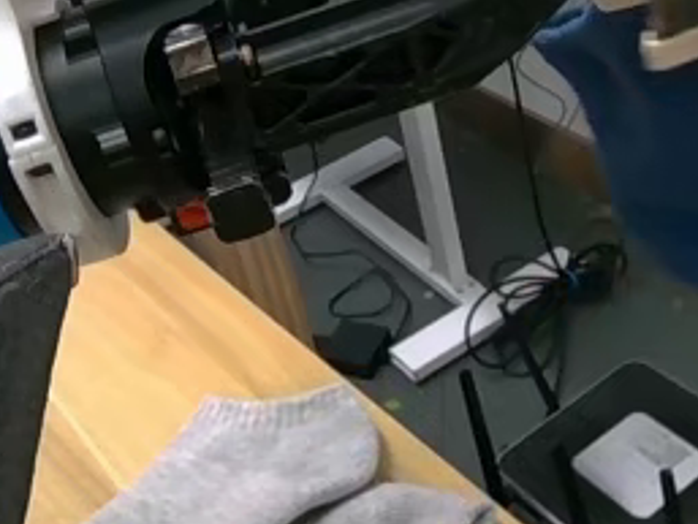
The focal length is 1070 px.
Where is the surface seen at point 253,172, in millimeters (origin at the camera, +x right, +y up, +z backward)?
(-21, 20, -230)

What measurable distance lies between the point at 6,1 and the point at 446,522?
25.8 centimetres

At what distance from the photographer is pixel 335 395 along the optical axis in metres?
0.46

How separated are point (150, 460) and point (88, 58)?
0.29 m

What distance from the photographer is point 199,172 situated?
233 millimetres

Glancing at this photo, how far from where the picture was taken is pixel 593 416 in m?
1.15

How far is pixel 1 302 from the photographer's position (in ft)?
0.28

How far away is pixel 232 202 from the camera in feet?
0.76

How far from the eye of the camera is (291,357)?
1.633 feet

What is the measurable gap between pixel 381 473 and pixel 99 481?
0.431 feet

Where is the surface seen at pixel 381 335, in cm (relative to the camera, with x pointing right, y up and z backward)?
(4.0, -8.8, -133.0)

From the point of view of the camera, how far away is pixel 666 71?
276 millimetres

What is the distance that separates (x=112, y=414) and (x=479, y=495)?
19.0 cm

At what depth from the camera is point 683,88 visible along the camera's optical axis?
0.28m

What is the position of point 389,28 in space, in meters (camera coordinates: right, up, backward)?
(0.009, 0.049, -0.219)

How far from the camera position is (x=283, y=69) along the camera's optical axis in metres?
0.22

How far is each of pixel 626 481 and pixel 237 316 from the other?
67.0 cm

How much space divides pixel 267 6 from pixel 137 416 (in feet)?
1.02
